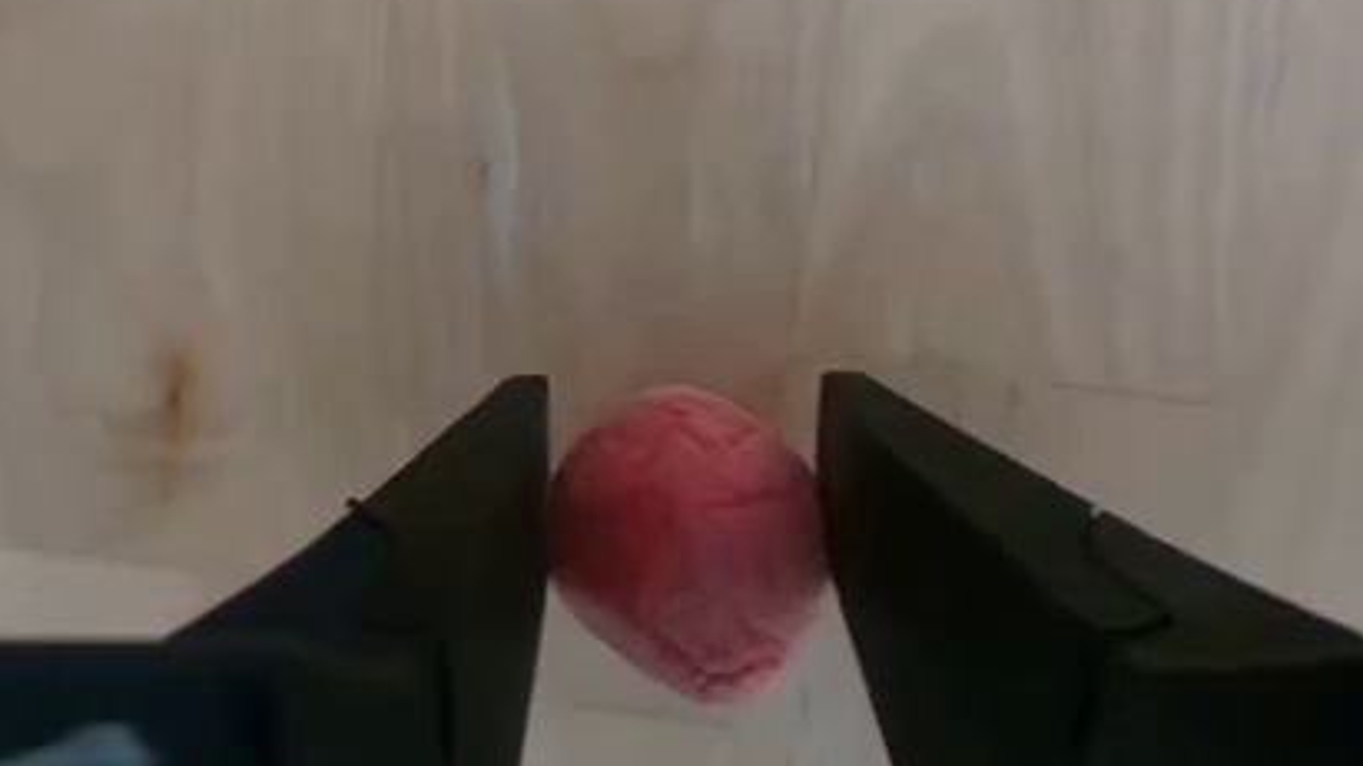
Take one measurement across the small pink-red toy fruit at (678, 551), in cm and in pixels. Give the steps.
Real size ≈ 2.5 cm
Opposite edges: (626, 657), (749, 411)
Apparent size = √((749 - 626)² + (657 - 411)²) = 275 px
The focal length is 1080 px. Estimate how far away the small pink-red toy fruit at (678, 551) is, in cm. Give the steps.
Distance = focal length · real size / apparent size = 1080 · 2.5 / 275 = 9.8 cm
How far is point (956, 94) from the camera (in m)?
0.114
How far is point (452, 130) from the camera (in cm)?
11.6
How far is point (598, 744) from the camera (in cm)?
12.4
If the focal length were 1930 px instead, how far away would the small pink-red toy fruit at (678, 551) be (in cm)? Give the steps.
Distance = focal length · real size / apparent size = 1930 · 2.5 / 275 = 17.5 cm
